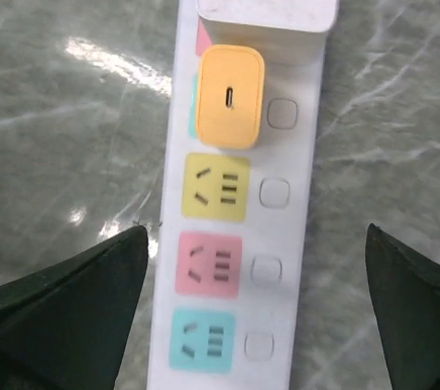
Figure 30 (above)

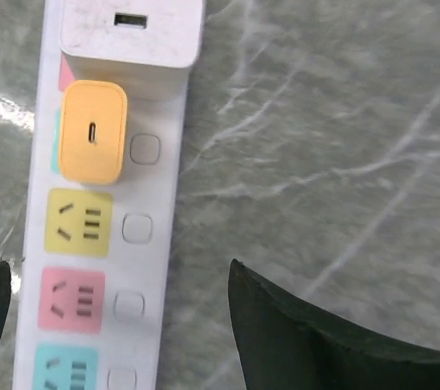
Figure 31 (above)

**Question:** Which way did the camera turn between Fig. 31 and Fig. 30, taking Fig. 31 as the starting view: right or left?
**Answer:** Left

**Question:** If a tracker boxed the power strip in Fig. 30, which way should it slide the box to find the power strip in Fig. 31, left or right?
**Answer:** Left

